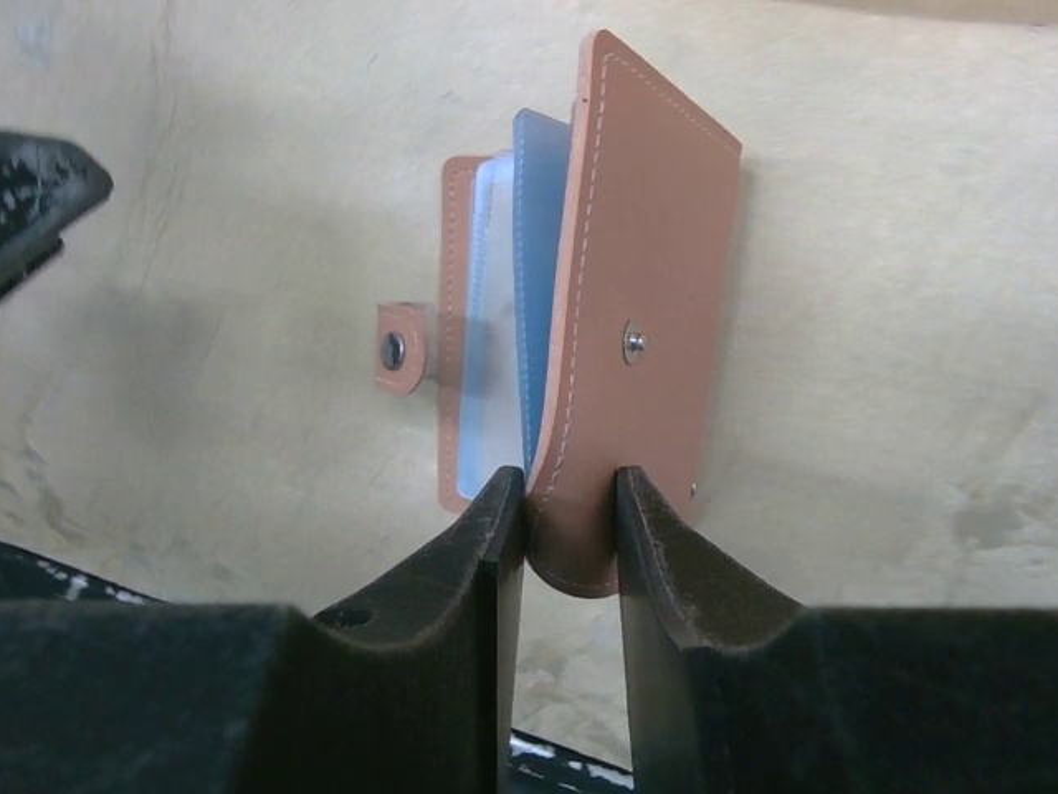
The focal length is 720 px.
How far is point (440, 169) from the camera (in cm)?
20.8
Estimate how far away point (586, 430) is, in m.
0.13
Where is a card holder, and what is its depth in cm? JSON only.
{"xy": [572, 346], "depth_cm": 12.5}
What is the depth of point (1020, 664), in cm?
3.2
